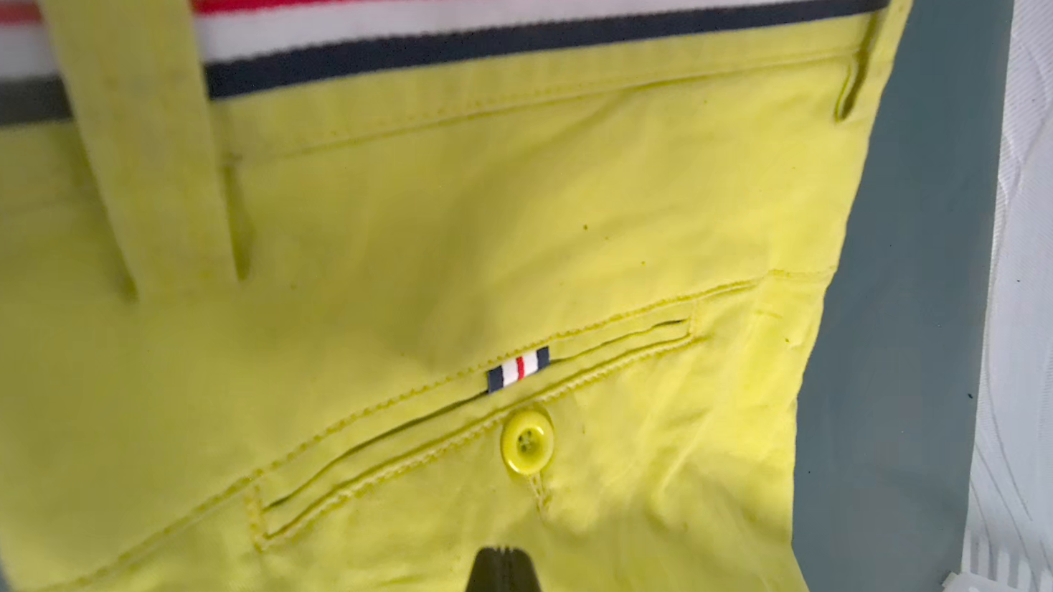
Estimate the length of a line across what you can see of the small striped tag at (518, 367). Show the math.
Real size ≈ 1.8 cm
Opposite edges: (487, 382), (549, 354)
Size in pixels = √((549 - 487)² + (382 - 354)²) = 68 px
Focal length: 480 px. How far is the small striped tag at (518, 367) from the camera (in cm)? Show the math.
Depth = focal length × real size / size in pixels = 480 × 1.8 / 68 = 12.7 cm
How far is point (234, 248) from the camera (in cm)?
8.8
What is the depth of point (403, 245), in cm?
10.5
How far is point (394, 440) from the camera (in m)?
0.117
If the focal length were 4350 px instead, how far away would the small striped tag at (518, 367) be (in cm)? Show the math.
Depth = focal length × real size / size in pixels = 4350 × 1.8 / 68 = 115.1 cm
